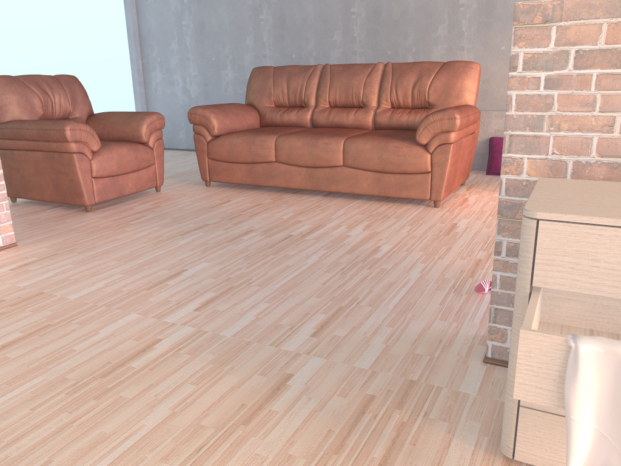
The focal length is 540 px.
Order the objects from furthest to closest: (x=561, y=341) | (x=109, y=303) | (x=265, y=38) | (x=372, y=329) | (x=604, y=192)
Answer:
(x=265, y=38) → (x=109, y=303) → (x=372, y=329) → (x=604, y=192) → (x=561, y=341)

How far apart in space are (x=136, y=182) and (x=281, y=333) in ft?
8.37

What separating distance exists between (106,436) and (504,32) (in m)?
4.61

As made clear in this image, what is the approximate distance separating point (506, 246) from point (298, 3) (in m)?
4.64

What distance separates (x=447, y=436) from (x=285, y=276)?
1.23m

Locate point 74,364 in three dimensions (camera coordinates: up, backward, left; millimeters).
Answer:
(-427, -1739, 762)

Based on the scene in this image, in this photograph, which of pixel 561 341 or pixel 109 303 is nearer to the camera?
pixel 561 341

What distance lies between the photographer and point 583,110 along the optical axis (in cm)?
140

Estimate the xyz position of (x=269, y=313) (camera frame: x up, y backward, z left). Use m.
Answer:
(-0.31, -2.09, 0.16)

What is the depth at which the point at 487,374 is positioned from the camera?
1.64 metres

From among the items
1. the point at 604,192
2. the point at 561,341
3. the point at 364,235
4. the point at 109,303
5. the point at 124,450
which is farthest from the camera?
the point at 364,235

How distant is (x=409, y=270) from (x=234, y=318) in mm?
890

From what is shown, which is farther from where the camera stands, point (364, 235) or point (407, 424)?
point (364, 235)

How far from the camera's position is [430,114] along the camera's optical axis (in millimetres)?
3480

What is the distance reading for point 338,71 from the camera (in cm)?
449

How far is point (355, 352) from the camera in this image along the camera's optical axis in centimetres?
178

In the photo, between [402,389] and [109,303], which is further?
[109,303]

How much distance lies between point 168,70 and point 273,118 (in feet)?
8.08

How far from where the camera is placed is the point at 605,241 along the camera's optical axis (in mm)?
1041

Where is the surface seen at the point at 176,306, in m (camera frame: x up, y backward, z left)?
(-0.29, -2.17, 0.54)

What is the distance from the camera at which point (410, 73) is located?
166 inches

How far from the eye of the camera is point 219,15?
234 inches

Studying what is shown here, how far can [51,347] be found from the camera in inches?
72.9
